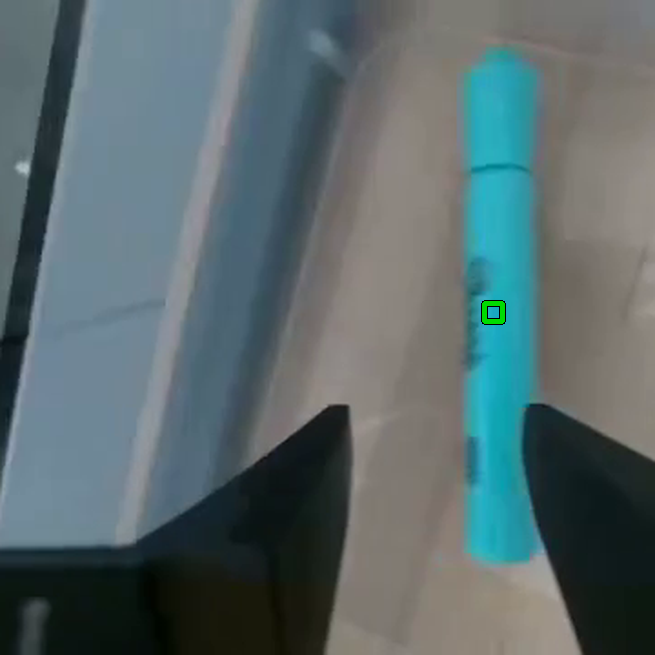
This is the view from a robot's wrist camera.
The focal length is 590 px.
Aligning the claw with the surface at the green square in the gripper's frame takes 12 mm right and 18 mm up.
